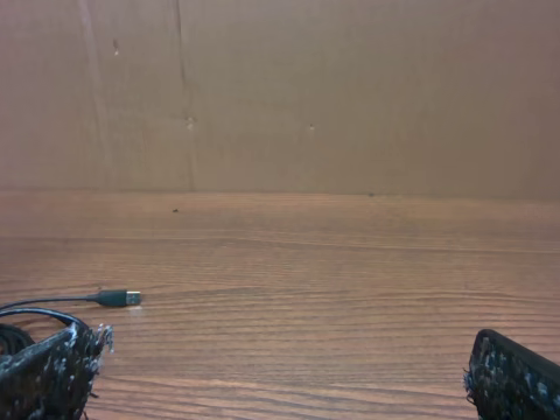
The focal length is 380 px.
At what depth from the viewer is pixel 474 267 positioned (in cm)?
44.0

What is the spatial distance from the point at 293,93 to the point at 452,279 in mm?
343

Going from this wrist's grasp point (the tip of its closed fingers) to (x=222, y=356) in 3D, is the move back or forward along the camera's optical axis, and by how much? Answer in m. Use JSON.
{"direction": "forward", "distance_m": 0.231}

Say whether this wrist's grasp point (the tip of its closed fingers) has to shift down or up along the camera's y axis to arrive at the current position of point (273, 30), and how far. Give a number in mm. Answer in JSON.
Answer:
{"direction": "up", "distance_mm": 290}

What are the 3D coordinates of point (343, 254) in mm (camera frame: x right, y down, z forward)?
(79, 55, 466)

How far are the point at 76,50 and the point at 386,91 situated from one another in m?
0.468

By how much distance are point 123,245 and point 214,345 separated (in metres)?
0.223

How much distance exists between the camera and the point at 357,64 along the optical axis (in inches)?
21.59

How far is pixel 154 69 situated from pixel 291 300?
16.00 inches

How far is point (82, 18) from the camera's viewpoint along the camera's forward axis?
1.796ft

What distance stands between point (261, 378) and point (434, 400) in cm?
13.4

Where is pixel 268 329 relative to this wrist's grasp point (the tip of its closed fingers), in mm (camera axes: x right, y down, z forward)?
(-12, 77, 259)

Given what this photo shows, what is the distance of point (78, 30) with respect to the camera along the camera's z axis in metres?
0.555

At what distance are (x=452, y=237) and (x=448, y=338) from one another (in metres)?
0.197

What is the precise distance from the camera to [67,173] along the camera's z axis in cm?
65.1

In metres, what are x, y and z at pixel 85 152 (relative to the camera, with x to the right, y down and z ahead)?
(-0.323, -0.096, 0.633)

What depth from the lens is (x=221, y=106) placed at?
588 millimetres

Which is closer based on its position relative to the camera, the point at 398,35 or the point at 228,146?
the point at 398,35

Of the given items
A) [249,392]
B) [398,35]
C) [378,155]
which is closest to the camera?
[249,392]

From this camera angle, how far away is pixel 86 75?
1.904ft

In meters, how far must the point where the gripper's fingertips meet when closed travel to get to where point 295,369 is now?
0.238

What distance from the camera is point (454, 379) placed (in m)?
0.300

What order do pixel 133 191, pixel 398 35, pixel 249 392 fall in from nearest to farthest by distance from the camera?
pixel 249 392
pixel 398 35
pixel 133 191

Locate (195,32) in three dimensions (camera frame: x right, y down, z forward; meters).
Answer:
(-0.122, -0.257, 0.546)

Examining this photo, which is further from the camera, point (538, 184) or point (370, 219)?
point (538, 184)

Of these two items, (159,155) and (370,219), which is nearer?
(370,219)

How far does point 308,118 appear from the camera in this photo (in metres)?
0.586
